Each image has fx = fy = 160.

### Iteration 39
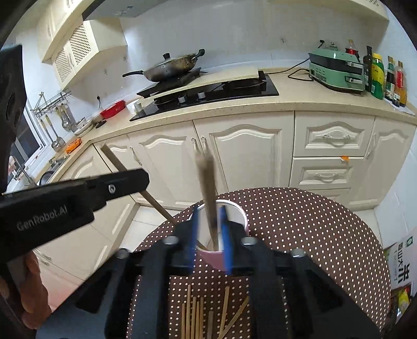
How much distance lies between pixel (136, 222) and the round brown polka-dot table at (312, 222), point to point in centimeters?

131.4 cm


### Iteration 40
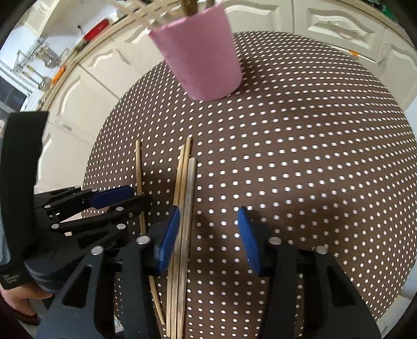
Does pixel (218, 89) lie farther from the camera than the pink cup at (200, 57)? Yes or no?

yes

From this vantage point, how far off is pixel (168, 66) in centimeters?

24.2 cm

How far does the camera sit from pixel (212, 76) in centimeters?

15.6 cm

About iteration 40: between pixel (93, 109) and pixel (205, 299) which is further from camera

pixel (93, 109)

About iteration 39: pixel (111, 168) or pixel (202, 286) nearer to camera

pixel (202, 286)

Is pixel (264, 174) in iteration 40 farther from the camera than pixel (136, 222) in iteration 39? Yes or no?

no

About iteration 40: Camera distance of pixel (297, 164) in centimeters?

13.3 cm

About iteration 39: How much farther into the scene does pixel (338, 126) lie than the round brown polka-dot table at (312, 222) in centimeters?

20.3 cm

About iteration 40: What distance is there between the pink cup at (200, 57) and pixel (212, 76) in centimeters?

3.0 cm

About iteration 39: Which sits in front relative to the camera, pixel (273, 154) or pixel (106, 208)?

pixel (273, 154)

